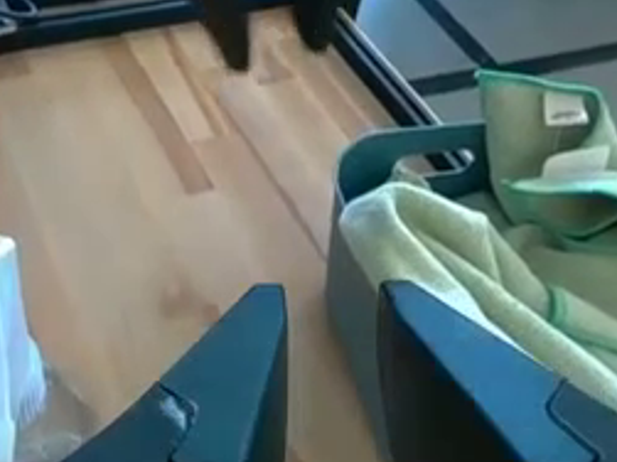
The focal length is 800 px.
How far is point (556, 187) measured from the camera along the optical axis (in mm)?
456

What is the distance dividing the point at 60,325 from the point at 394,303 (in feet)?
1.486

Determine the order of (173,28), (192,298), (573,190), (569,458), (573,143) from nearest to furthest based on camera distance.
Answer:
1. (569,458)
2. (573,190)
3. (573,143)
4. (192,298)
5. (173,28)

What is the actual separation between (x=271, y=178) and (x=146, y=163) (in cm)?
9.9

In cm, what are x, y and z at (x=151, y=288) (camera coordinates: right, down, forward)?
(-10.8, 3.9, 55.0)

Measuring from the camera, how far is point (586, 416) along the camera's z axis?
0.071 metres

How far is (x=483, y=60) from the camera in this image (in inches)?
91.40

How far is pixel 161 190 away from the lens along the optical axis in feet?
2.001

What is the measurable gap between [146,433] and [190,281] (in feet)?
1.637

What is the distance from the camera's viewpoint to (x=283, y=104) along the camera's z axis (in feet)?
2.302

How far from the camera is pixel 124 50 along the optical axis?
711 millimetres

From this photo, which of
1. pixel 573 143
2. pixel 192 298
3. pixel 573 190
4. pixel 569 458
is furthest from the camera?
pixel 192 298

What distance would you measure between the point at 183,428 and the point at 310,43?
0.914 feet

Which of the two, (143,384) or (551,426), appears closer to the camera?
(551,426)

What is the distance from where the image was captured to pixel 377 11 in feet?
7.855

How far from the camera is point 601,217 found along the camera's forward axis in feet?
1.556

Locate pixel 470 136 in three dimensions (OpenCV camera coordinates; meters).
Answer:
(0.108, -0.064, 0.538)

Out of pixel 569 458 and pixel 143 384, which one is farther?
pixel 143 384

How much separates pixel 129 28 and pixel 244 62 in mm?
465

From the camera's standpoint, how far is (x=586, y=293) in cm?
46.2

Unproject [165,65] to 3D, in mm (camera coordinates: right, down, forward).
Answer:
(-128, -149, 708)

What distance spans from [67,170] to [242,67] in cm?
33.9
